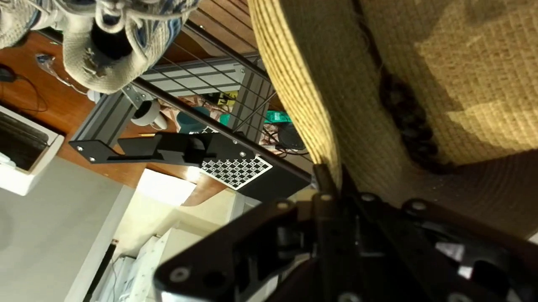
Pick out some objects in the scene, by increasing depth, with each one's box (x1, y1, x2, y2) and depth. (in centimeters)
- white sneaker: [54, 0, 199, 94]; 30.6 cm
- black metal bracket: [69, 132, 255, 167]; 57.4 cm
- black wire rack: [39, 20, 311, 182]; 76.1 cm
- white open box: [0, 106, 64, 195]; 104.2 cm
- black white checkered board: [201, 156, 272, 190]; 113.6 cm
- white paper sheet: [136, 169, 196, 206]; 140.9 cm

